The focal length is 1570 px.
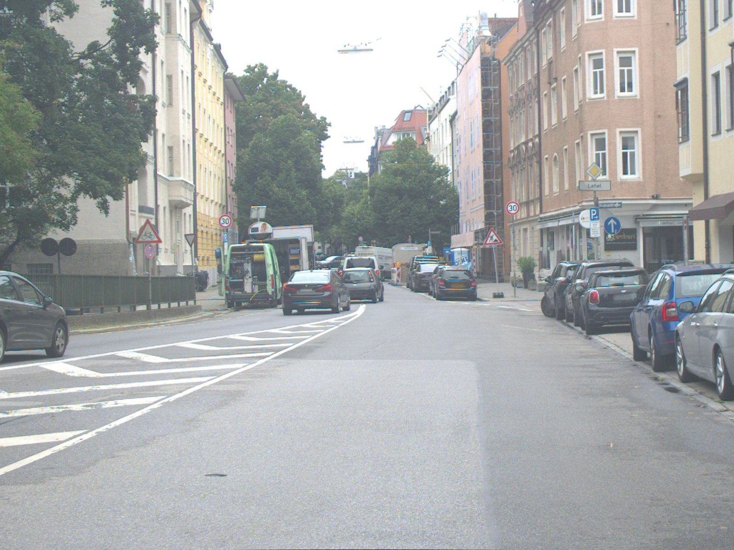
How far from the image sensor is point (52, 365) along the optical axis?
956 inches

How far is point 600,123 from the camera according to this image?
219 ft

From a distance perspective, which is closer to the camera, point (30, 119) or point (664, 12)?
point (30, 119)

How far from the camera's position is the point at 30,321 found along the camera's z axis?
24486mm

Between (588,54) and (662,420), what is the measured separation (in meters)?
58.6

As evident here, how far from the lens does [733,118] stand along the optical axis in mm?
47541

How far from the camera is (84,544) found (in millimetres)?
8483

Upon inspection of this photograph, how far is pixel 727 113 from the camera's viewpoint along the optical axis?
4775 cm

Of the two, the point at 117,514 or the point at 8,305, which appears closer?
the point at 117,514

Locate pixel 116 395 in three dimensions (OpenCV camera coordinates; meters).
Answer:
(-2.91, 1.39, 18.23)

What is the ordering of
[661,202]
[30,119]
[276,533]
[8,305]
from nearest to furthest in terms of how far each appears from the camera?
[276,533], [8,305], [30,119], [661,202]

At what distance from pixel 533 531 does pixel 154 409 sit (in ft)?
26.2

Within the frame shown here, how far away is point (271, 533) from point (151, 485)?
2099 millimetres

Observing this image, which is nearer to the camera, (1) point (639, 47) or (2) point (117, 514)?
(2) point (117, 514)

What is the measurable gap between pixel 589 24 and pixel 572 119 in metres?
8.63

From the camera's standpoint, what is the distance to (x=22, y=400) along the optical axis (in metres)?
17.7

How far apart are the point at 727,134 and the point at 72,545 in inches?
1641

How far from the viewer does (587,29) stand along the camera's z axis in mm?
72354

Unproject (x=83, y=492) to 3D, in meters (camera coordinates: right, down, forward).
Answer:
(-1.89, 1.45, 10.50)

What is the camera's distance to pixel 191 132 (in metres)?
78.5

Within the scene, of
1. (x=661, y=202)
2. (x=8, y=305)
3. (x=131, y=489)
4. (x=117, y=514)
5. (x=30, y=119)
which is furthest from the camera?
(x=661, y=202)

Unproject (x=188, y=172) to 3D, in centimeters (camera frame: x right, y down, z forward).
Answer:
(-894, -509, 7866)

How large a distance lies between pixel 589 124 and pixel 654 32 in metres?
7.67
